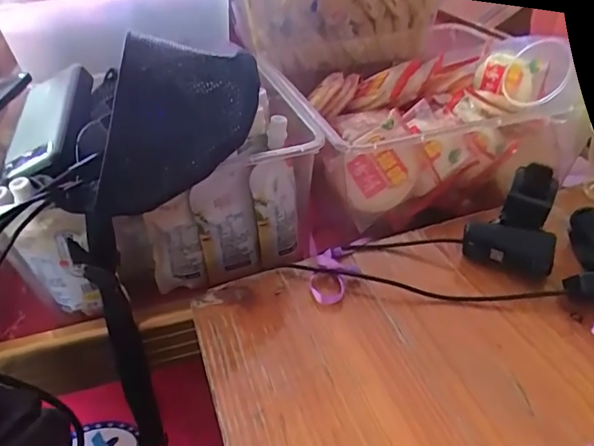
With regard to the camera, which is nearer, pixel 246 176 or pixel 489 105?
pixel 246 176

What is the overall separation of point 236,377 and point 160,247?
151 mm

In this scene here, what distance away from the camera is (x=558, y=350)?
346 millimetres

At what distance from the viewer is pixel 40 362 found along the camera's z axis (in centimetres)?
42.6

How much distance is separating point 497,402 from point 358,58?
0.568 meters

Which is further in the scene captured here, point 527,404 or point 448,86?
point 448,86

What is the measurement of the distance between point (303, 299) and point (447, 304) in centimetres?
11.6

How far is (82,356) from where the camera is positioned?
1.428ft

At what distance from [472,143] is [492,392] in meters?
0.264

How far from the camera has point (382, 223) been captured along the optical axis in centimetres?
48.5

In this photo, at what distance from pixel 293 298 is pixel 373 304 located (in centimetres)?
6.6

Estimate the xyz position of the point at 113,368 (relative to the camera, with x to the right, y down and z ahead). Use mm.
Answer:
(-170, 135, 451)

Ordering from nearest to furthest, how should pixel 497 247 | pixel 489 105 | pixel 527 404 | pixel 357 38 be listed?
pixel 527 404
pixel 497 247
pixel 489 105
pixel 357 38

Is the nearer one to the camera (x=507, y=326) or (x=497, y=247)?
(x=507, y=326)

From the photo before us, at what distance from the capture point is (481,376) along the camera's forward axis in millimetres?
329

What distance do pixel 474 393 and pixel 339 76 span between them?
422mm

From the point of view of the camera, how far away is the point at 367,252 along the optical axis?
443 millimetres

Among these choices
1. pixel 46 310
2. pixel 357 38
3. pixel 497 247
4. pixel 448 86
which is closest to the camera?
pixel 497 247

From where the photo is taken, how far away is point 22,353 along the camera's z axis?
416mm

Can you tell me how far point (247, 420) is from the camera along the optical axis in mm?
319

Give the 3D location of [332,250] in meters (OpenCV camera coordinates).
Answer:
(0.032, 0.025, 0.433)

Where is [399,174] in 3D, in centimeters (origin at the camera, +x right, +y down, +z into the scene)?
(10.1, -4.8, 48.2)

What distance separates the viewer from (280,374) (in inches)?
13.40
